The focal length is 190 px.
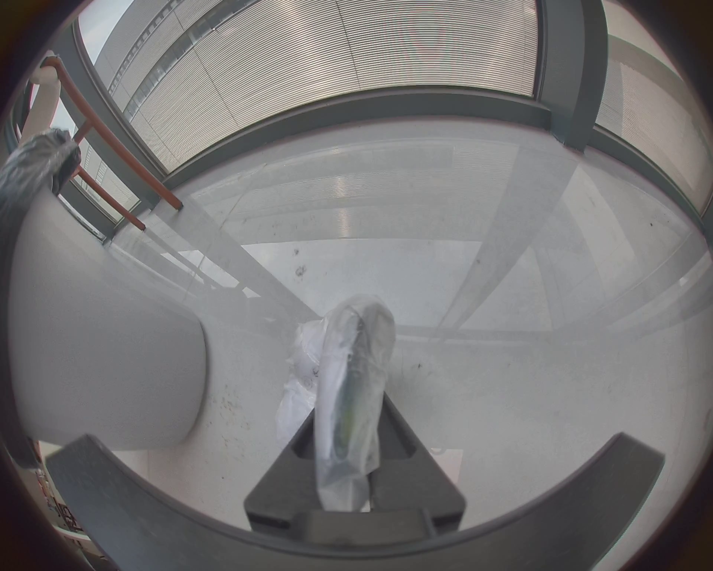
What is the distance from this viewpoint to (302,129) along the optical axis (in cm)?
38.0

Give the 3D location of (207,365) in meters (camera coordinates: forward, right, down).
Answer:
(0.176, -0.169, 0.090)

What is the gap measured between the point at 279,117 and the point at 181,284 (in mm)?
456

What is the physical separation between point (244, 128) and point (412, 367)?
2.339 feet

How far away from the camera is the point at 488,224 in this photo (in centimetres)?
17.0

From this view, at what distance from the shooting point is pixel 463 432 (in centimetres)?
10.3

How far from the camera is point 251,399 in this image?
0.15 metres

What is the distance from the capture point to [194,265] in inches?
10.47

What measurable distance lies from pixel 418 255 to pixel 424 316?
0.06m

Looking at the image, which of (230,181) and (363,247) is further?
(230,181)

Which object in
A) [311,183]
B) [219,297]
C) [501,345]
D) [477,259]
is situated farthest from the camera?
[311,183]

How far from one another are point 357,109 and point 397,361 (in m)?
0.48

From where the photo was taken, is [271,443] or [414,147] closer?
[271,443]

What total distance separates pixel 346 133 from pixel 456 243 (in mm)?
348

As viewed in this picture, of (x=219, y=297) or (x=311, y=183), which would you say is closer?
(x=219, y=297)

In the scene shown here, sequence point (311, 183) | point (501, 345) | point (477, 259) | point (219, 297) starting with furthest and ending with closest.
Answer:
point (311, 183)
point (219, 297)
point (477, 259)
point (501, 345)

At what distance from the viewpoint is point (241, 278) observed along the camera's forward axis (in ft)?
0.72

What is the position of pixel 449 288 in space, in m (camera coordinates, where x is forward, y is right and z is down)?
(0.152, 0.079, 0.002)

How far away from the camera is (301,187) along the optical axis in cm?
27.5

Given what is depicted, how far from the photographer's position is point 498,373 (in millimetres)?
114

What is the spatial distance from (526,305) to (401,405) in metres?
0.13

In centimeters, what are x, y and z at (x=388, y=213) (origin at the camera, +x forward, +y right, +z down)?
(20.7, 3.7, -8.2)

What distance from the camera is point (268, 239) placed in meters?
0.24
